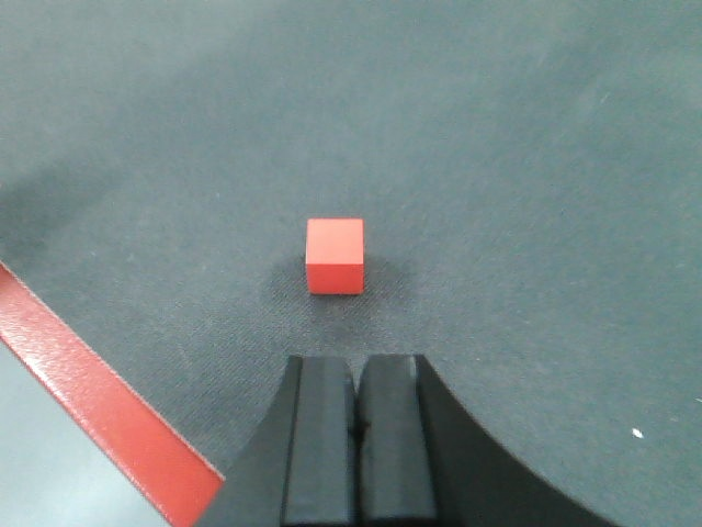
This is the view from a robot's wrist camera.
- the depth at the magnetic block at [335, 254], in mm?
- It's 326 mm away.
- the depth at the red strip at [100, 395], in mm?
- It's 307 mm away.
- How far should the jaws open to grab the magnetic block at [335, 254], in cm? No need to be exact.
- It's about 3 cm across.
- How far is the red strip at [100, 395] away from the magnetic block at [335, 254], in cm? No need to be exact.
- roughly 15 cm
